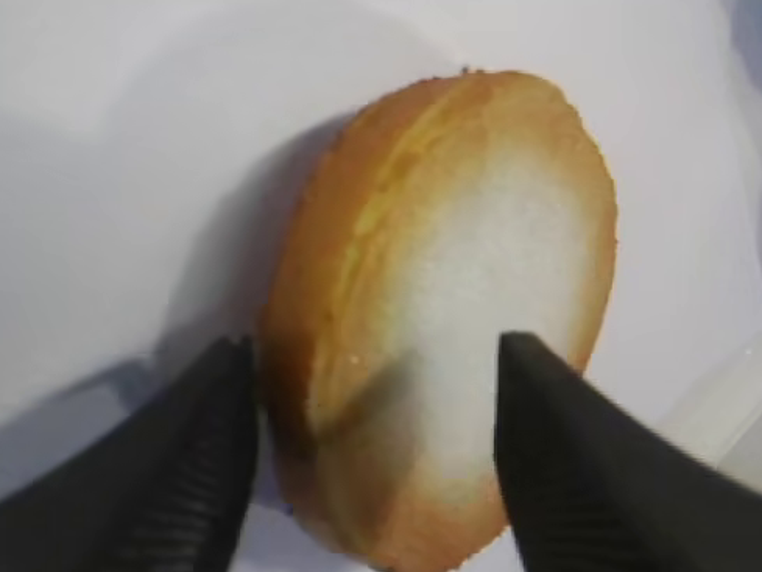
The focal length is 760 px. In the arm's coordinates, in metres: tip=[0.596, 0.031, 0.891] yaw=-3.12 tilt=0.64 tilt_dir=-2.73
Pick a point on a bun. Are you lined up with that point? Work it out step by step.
Bun: at (446, 296)
Where the gripper would land, going straight down: (375, 419)
Gap right in the picture ~ 0.013 m
Gap up in the picture ~ 0.019 m
Picture right, in the arm's axes = (cos(yaw), sin(yaw)) = (cos(-3.12), sin(-3.12)) = (-1.000, -0.022)
Picture up, in the arm's axes = (-sin(yaw), cos(yaw)) = (0.022, -1.000)
Move = gap right * picture right + gap up * picture up = 0.013 * (-1.000, -0.022) + 0.019 * (0.022, -1.000) = (-0.013, -0.019) m
New position = tip + move = (0.596, 0.031) + (-0.013, -0.019) = (0.583, 0.012) m
Distance to move = sqrt((-0.013)**2 + (-0.019)**2) = 0.023 m
Lined up (within 0.02 m)? 0.023 >= 0.02, so no
